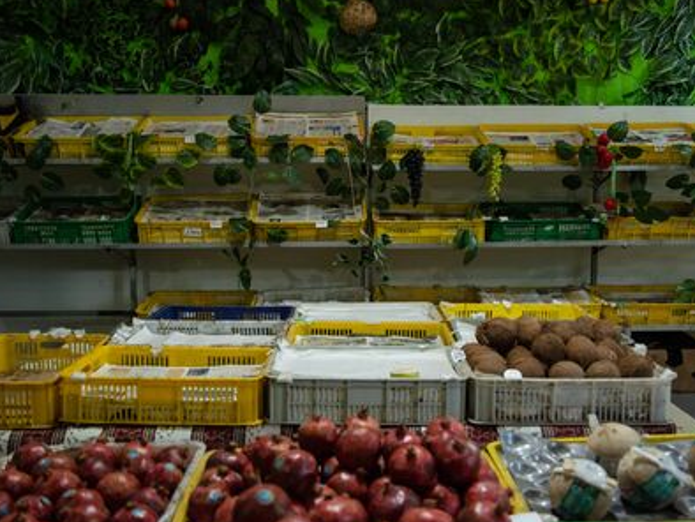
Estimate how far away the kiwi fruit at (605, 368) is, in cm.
308.0
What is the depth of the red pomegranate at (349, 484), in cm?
193.7
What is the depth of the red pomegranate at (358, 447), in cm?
202.1
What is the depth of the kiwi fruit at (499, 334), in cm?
336.7
